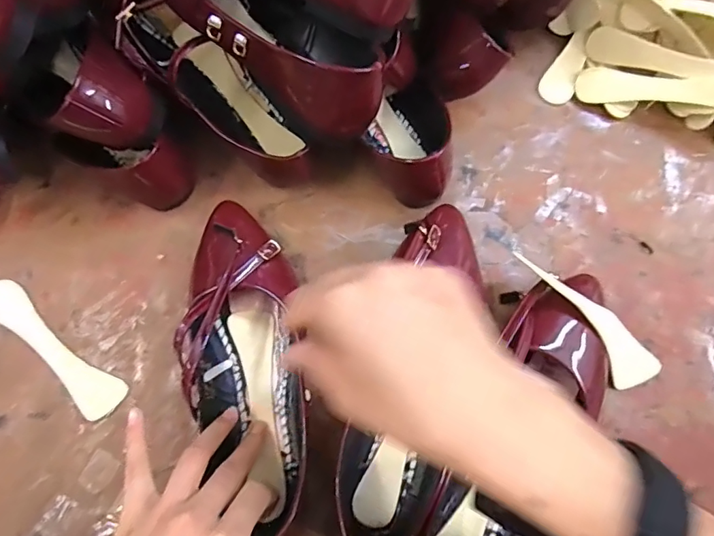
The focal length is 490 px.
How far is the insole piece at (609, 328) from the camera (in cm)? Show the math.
Edge pixels: (515, 251), (644, 383)
Actual span: about 13.4 cm
Span in the image = sqrt((644 - 515)^2 + (383 - 251)^2) = 185 px
Depth = focal length * actual span / span in the image = 490 * 13.4 / 185 = 35.5 cm
